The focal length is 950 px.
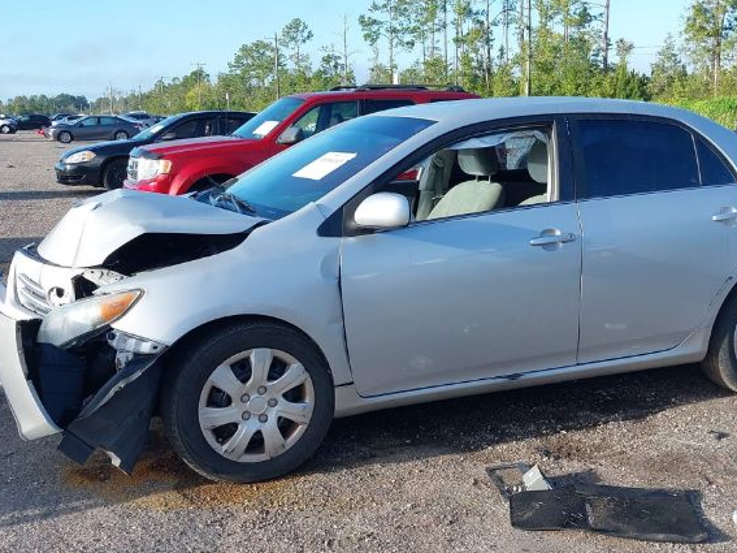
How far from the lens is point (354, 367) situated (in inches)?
176

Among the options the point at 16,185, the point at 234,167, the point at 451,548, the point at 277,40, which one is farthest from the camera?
the point at 277,40

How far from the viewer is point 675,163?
5.25 metres

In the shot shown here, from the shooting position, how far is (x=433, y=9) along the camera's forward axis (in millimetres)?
59461

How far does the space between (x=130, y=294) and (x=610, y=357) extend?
250cm

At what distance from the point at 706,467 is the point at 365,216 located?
6.61 ft

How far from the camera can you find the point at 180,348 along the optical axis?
4.23 m

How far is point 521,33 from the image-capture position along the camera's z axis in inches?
2194

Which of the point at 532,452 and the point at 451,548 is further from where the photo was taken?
the point at 532,452

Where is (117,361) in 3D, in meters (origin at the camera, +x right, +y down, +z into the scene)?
(-1.11, 0.38, 4.27)

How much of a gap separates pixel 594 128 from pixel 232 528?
112 inches

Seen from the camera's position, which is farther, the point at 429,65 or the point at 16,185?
the point at 429,65

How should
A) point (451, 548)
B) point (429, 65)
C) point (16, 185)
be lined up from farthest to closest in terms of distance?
1. point (429, 65)
2. point (16, 185)
3. point (451, 548)

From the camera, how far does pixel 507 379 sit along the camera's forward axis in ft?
15.7

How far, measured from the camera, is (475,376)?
15.5 feet

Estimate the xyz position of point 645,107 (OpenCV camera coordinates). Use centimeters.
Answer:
(157, -96, 534)

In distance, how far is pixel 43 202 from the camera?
17629mm

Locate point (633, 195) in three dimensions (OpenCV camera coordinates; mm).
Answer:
(1423, -433, 5054)

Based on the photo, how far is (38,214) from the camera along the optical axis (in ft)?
51.0

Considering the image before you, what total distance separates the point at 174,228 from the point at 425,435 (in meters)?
1.69

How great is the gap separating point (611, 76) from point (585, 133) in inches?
1657

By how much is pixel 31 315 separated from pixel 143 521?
1159mm
